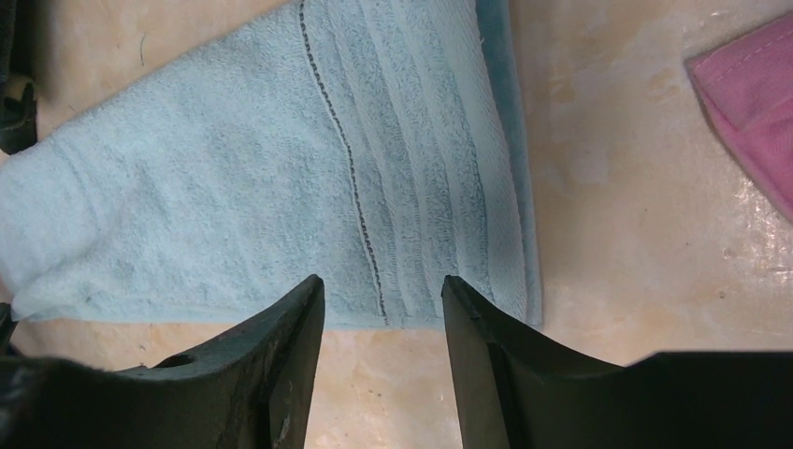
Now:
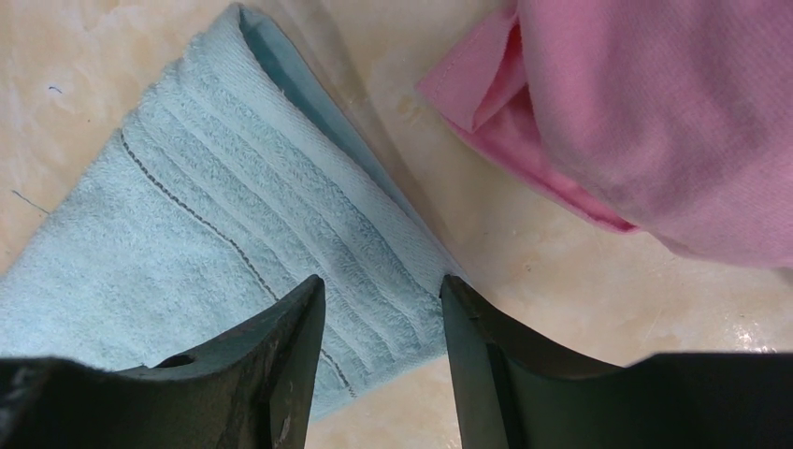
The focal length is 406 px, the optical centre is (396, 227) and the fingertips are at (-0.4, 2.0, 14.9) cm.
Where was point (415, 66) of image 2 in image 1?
[698, 38]
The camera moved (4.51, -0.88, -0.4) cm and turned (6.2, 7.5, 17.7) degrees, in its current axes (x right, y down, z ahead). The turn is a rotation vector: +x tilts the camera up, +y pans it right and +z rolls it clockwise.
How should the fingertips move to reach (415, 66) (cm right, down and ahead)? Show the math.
In image 1: (698, 38)
Lens distortion: small
Without the rotation = (698, 38) rotated by (-6.2, -7.5, -17.7) degrees = (556, 35)
Disparity in x = 556 − 415 = 141 px
Pixels from centre = 556 − 396 = 160 px
Depth = (focal length × move right − pixels from centre × move ahead) / disparity = (406 × 4.51 − 160 × (-0.4)) / 141 = (1831.06 − (-64)) / 141 = 1895.06 / 141 = 13.4 cm
Right of the camera = (x − centre x) × depth / focal length = (415 − 396) × 13.4 / 406 = 0.6 cm
Down from the camera = (y − centre y) × depth / focal length = (66 − 227) × 13.4 / 406 = -5.3 cm
From the fingertips = (right, down, depth) − fingertips = (0.6, -5.3, 13.4) − (-0.4, 2.0, 14.9) = (1.0, -7.3, -1.5) cm
Is that point where the fingertips would close? no
